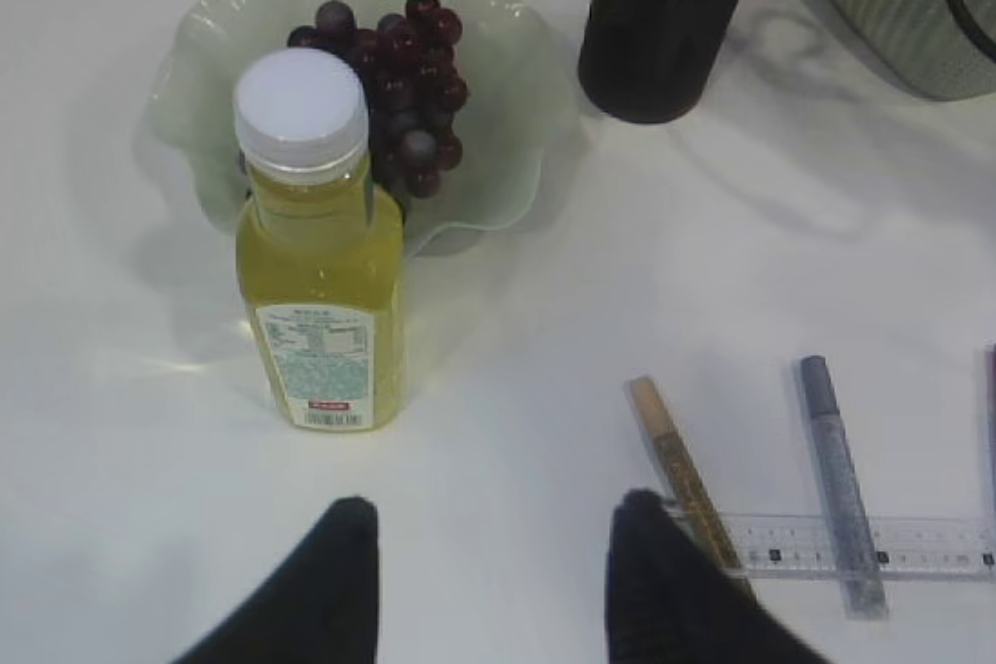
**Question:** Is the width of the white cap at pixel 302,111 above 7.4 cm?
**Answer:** No.

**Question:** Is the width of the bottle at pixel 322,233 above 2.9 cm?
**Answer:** Yes.

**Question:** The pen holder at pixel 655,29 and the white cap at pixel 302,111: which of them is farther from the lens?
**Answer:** The pen holder.

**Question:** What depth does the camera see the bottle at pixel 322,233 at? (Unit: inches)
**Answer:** 11.9 in.

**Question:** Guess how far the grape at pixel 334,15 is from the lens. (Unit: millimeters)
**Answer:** 426 mm.

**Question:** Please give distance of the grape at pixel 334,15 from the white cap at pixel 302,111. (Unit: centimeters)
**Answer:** 18.0 cm.

